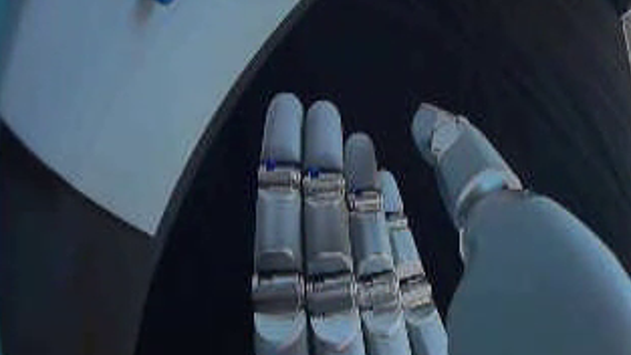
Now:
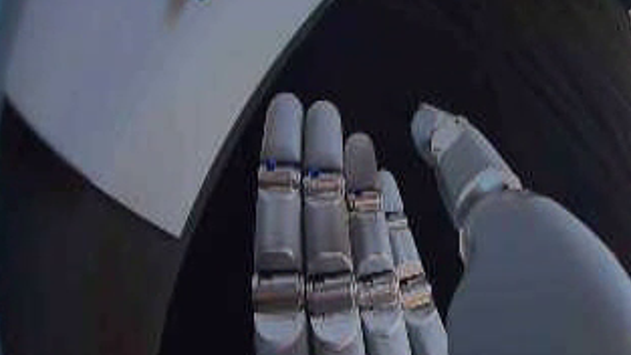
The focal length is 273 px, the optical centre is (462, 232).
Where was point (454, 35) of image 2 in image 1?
[442, 37]
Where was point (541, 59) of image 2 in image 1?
[530, 62]
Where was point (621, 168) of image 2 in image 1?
[610, 173]
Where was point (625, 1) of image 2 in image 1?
[618, 6]
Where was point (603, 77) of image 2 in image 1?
[593, 82]
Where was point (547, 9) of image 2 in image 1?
[537, 12]
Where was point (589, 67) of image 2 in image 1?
[579, 71]
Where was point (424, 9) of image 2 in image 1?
[412, 10]
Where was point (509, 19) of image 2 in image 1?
[498, 22]
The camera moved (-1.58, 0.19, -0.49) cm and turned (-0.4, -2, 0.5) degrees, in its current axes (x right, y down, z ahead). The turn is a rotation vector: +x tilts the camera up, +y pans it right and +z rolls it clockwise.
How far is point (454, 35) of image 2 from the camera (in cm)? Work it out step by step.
Match in image 1: (442, 37)
Lens distortion: too large to triangulate
Depth ≈ 82.0 cm
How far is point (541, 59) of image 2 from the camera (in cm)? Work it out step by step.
Match in image 1: (530, 62)
Lens distortion: too large to triangulate
Depth ≈ 105.3 cm
